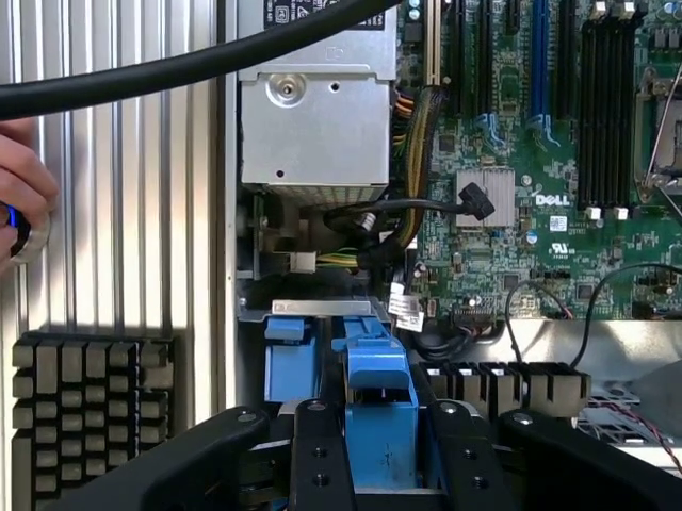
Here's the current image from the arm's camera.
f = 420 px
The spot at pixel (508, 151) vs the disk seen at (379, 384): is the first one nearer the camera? No.
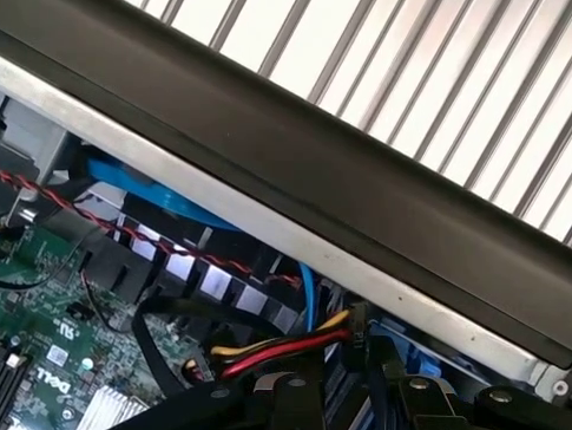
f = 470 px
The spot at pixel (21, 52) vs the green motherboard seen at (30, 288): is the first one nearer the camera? Yes.
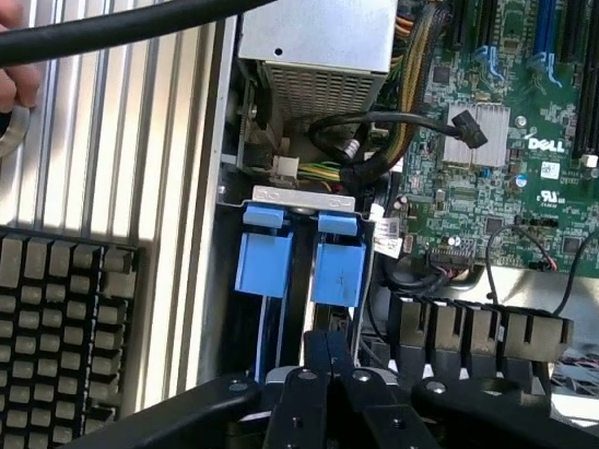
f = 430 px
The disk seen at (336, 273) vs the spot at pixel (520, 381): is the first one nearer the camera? Yes.
